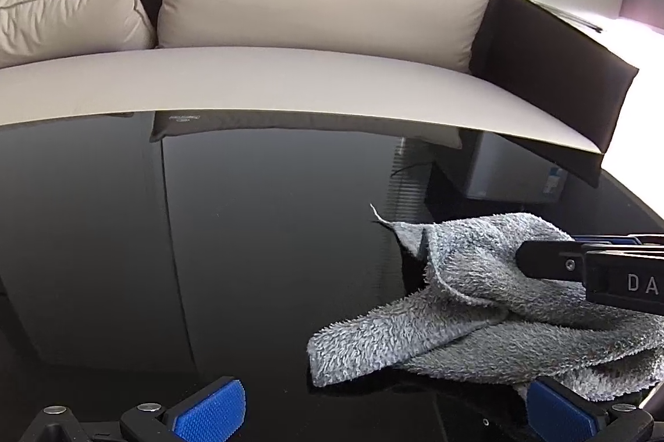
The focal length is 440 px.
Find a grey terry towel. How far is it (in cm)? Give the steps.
Pixel: (485, 313)
Edges: (491, 385), (501, 214)
Span in pixels = √((501 − 491)² + (385 − 214)²) = 171 px
Real span ≈ 8.6 cm
Distance from the camera = focal length × real span ÷ span in pixels = 440 × 8.6 ÷ 171 = 22.1 cm
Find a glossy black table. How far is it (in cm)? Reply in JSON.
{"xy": [176, 249], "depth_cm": 24.8}
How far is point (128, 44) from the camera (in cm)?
91.6
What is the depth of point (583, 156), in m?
0.562
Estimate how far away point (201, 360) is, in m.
0.189
